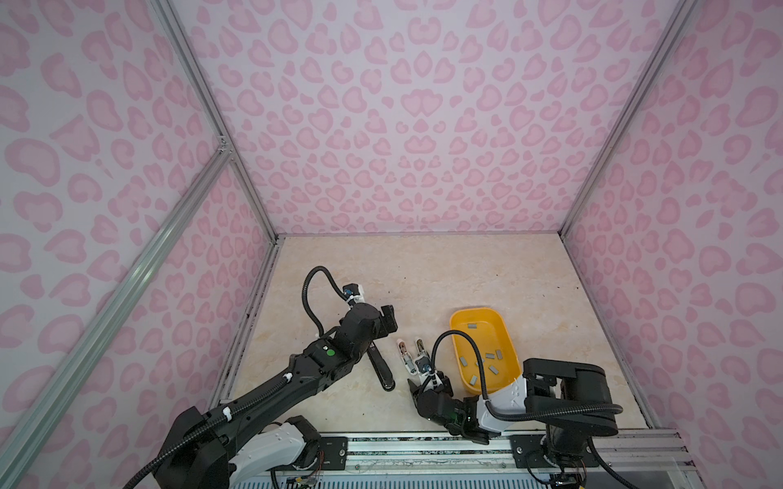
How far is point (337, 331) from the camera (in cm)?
61.8
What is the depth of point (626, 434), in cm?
78.4
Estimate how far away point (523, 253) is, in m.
1.185
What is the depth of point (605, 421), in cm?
43.5
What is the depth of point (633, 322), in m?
0.934
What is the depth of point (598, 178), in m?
1.044
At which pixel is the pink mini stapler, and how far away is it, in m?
(400, 343), 0.869 m
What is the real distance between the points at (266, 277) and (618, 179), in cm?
124.4
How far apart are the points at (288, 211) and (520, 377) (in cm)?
100.4
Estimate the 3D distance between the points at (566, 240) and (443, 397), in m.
0.940
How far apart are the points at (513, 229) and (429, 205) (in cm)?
38.0
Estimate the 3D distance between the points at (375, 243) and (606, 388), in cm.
89.3
